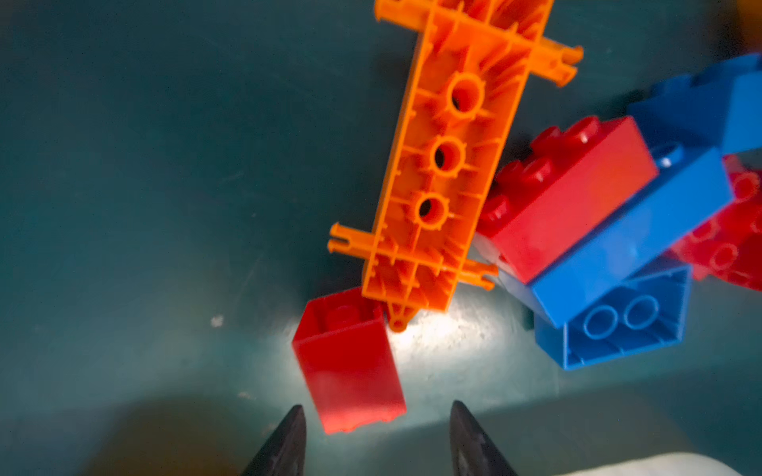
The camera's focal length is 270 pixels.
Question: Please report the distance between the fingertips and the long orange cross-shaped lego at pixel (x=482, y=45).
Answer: 11.4cm.

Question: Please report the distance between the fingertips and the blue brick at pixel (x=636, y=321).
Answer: 11.1cm.

